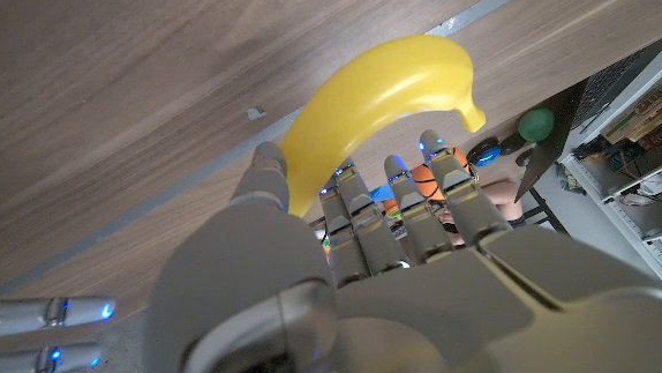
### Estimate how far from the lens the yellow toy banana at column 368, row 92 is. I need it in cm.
11.9

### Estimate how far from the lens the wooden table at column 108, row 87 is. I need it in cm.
20.5

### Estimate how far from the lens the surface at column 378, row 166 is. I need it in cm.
44.9

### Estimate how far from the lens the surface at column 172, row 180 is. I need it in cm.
30.0

